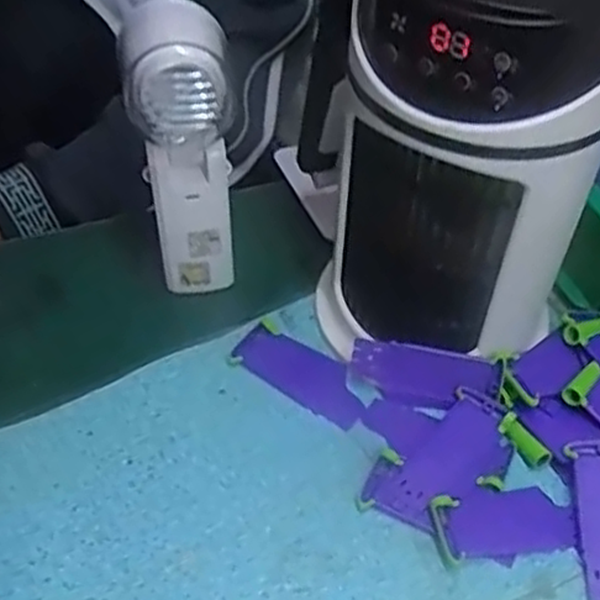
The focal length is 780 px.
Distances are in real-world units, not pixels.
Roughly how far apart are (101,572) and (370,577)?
0.447ft

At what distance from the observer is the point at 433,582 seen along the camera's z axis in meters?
0.380

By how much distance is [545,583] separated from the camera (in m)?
0.379

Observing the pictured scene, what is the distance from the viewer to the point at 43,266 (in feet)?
1.777

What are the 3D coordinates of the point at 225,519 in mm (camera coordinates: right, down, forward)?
(-40, 118, 407)

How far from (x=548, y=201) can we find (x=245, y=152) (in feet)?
1.399

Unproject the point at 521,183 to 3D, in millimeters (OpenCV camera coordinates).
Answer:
(103, -52, 370)

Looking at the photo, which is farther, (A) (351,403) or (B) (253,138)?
(B) (253,138)

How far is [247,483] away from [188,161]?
18.4 cm

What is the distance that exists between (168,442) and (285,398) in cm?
7.4

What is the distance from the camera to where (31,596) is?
1.220 feet

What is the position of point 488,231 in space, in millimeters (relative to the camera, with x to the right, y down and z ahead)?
(95, -32, 399)

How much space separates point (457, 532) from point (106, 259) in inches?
11.66

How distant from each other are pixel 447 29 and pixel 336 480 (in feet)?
0.747

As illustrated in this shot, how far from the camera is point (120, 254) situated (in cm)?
54.1

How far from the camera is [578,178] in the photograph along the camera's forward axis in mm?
390

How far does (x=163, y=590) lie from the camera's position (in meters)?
0.374

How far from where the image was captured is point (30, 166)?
29.12 inches

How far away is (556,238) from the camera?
425mm
